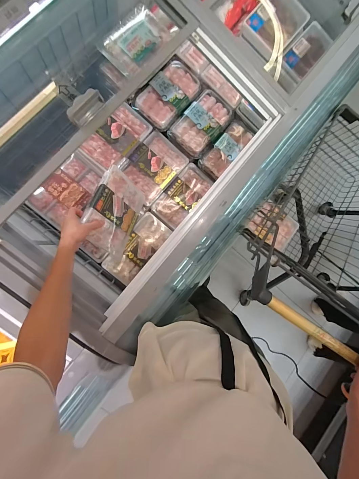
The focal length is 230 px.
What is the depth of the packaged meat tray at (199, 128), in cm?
85.8
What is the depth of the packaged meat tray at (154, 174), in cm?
84.0
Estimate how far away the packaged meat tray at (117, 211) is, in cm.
71.1
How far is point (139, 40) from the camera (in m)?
0.740
